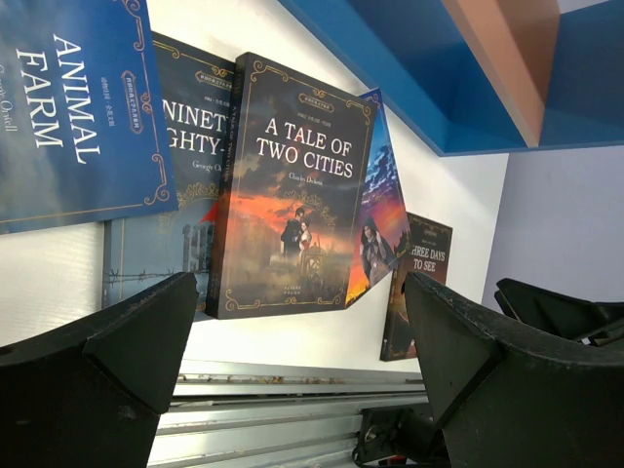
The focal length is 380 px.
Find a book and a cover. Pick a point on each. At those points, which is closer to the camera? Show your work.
Book: pixel (293, 175), depth ≈ 32.5 cm
Cover: pixel (148, 249), depth ≈ 26.3 cm
Comparison: 26.3 < 32.5
Closer to the camera: cover
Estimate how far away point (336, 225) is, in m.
0.365
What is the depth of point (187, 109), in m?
0.274
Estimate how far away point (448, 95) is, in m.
0.569
